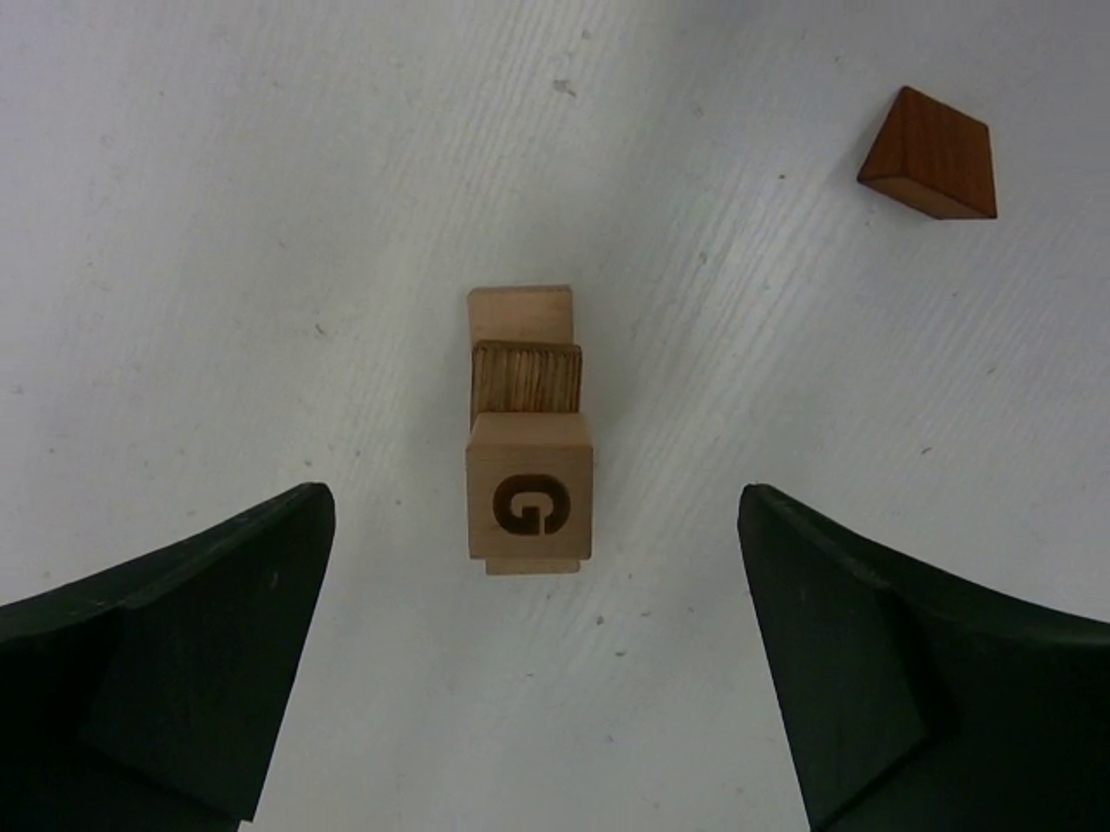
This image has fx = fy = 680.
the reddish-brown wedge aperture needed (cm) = 3.7
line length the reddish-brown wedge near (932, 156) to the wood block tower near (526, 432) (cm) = 13.9
